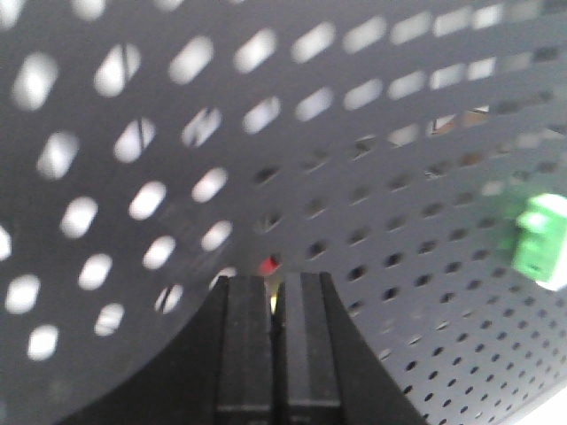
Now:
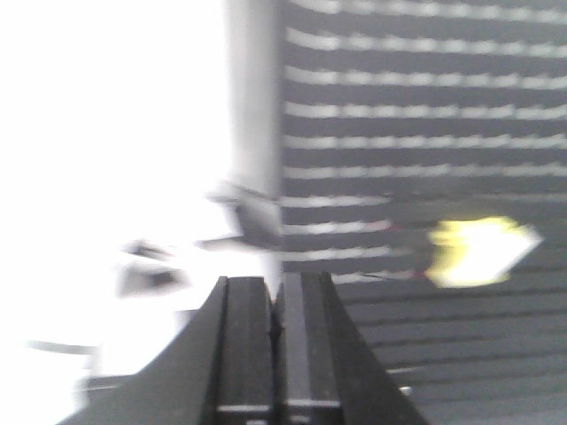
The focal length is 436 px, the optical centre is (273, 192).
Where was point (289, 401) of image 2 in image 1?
moved
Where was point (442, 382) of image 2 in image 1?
out of view
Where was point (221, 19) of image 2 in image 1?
out of view
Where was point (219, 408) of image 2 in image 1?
on the gripper
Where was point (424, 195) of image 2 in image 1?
[140, 292]
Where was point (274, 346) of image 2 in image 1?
on the gripper
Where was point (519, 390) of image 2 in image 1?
out of view
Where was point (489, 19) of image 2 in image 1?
out of view
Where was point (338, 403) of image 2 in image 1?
on the gripper
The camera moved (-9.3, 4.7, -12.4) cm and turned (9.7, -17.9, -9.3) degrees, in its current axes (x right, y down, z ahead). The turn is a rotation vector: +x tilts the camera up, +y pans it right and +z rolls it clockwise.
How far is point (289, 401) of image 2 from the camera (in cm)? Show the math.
Match in image 1: it moved, so can't triangulate
Depth by eye ≈ 7.2 cm
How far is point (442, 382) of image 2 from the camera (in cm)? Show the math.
Match in image 1: out of view, so can't triangulate
Depth by eye ≈ 29.8 cm
